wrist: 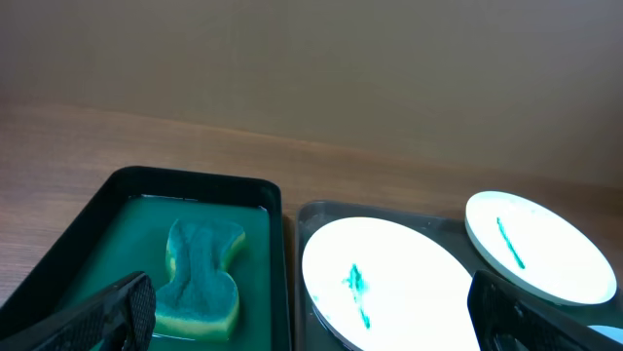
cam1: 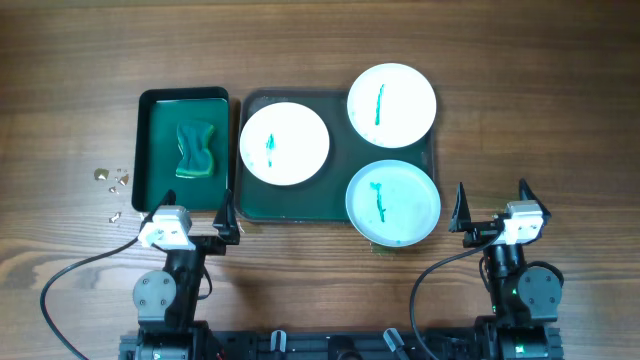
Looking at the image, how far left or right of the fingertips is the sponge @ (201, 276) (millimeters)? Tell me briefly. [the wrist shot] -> Just about 92 mm to the left.
